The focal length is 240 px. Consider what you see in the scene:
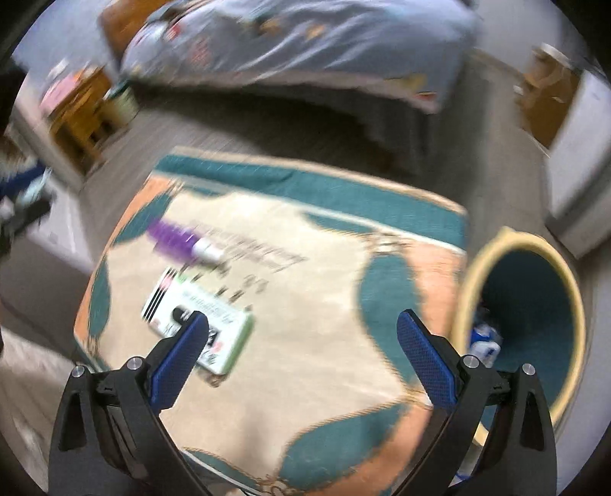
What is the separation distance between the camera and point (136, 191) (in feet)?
2.33

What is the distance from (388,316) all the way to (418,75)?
34.3cm

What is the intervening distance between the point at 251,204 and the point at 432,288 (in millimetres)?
238

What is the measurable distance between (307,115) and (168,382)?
867mm

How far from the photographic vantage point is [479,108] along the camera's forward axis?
0.74m

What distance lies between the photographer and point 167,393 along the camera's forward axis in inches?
2.45

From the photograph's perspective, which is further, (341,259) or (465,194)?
(465,194)

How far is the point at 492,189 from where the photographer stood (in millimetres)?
534

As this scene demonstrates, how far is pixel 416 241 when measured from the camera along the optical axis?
24.1 centimetres

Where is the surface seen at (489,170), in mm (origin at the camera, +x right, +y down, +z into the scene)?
(628, -266, 567)

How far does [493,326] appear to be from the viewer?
11.27 inches

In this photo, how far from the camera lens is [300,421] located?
0.18 metres

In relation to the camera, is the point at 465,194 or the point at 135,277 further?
the point at 465,194

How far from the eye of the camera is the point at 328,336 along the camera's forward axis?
0.703 ft

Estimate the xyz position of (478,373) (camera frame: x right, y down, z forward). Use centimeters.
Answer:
(6.0, 4.2, 5.5)

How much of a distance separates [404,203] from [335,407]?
237mm

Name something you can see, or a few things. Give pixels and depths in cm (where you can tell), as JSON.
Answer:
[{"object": "bed", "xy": [305, 46]}, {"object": "patterned rug", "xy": [305, 305], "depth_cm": 23.1}, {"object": "teal wastebasket", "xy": [534, 305]}, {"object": "purple bottle", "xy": [180, 238], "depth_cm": 26.0}]

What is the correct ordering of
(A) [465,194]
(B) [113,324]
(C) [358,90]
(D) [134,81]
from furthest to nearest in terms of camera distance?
(D) [134,81] > (A) [465,194] > (C) [358,90] > (B) [113,324]
